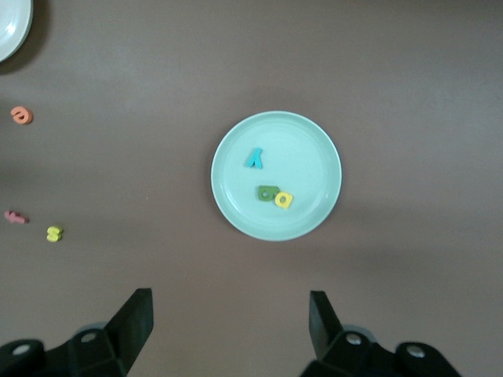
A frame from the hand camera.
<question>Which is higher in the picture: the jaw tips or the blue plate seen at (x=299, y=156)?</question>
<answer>the blue plate seen at (x=299, y=156)</answer>
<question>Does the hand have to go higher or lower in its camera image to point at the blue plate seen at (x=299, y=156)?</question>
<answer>up</answer>
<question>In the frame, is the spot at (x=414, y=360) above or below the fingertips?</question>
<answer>below</answer>
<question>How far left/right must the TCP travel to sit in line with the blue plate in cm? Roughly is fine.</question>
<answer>9 cm to the right</answer>
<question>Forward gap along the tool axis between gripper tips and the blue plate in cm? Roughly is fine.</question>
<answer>32 cm</answer>
